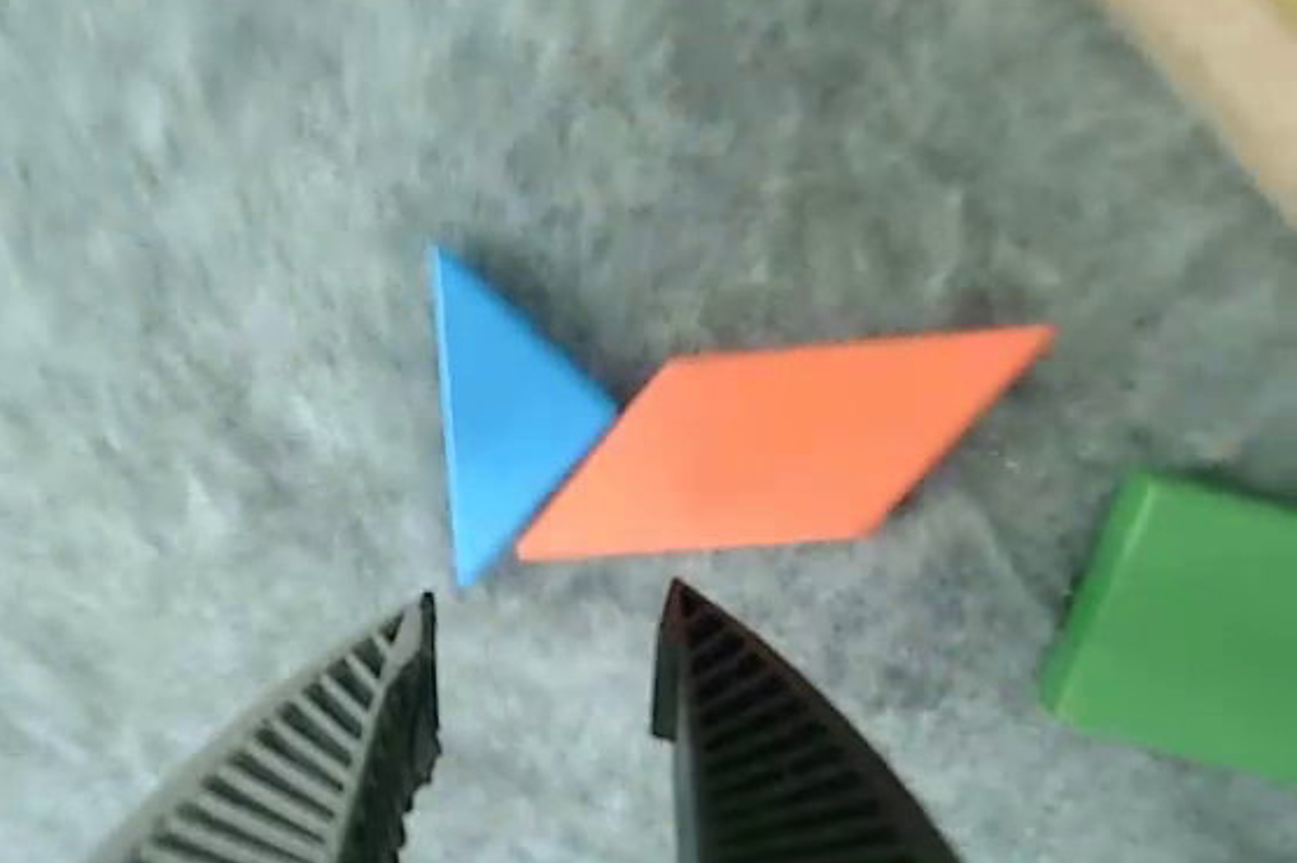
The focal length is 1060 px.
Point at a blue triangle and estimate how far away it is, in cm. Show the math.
Position in the image: (502, 411)
Edge pixels: (442, 415), (614, 403)
Span in pixels = √((614 - 442)² + (415 - 403)²) = 172 px
True span ≈ 2.3 cm
Depth = focal length × true span / span in pixels = 1060 × 2.3 / 172 = 14.2 cm
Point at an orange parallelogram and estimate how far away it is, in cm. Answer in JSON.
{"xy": [784, 439], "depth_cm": 13.7}
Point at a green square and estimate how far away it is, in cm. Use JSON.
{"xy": [1195, 635], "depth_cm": 13.8}
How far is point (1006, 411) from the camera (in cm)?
14.3
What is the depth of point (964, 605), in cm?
15.0
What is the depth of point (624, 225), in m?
0.143
